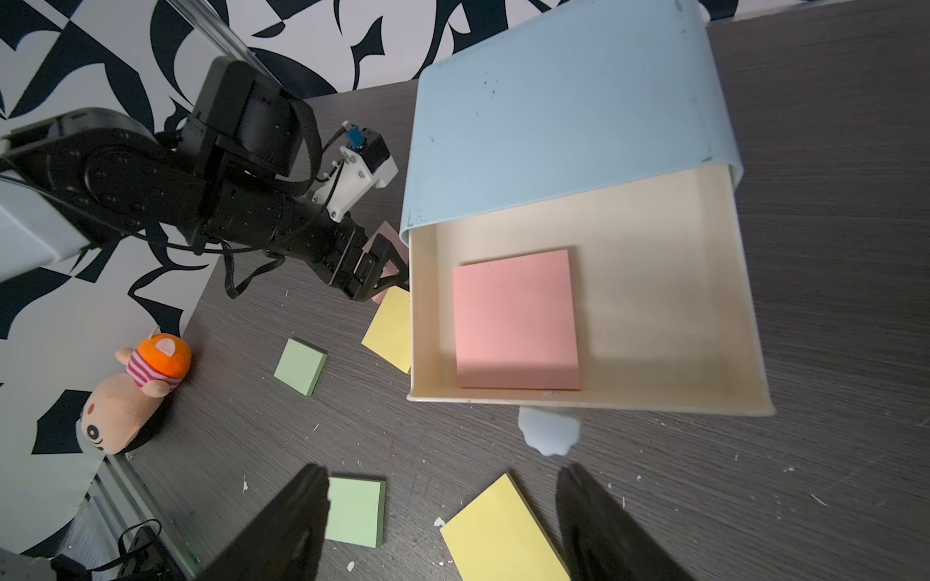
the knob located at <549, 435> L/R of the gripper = right
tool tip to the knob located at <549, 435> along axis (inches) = 2.1
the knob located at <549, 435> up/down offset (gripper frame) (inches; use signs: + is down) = 1.7
